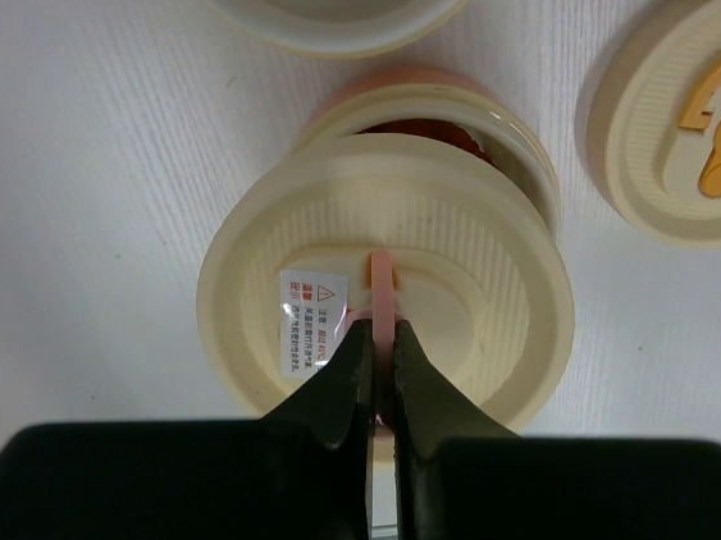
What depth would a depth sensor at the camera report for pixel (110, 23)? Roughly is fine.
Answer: about 200 mm
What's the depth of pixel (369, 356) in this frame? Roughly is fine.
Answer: about 109 mm
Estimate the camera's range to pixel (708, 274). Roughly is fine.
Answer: about 257 mm
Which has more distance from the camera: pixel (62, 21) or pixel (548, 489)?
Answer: pixel (62, 21)
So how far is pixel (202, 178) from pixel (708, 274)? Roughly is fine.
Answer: about 264 mm
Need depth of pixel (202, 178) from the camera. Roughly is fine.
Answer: about 236 mm
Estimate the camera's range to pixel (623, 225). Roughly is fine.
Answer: about 242 mm
